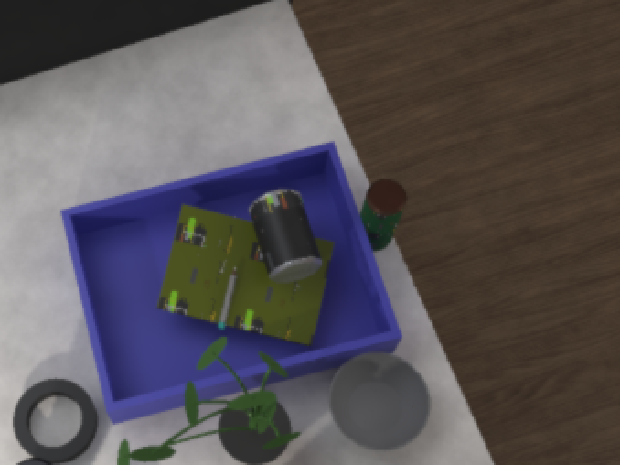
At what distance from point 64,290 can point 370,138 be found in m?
1.25

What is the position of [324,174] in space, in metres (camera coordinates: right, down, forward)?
(0.020, -0.085, 1.486)

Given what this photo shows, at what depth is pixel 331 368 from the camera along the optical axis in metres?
1.37

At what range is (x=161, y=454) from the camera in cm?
94.6

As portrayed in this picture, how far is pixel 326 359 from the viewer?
131.8 centimetres

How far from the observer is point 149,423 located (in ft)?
4.33

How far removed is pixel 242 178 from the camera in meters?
1.42

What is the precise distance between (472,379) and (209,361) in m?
1.31

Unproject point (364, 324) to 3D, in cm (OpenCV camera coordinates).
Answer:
(7.5, 13.0, 139.8)

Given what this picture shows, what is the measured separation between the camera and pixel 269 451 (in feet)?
4.06

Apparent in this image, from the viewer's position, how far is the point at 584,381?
2.29m

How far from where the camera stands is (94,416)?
1295mm

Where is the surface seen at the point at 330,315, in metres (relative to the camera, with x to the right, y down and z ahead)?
(0.027, 0.117, 1.399)

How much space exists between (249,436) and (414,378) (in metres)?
0.24

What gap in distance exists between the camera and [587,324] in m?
2.34
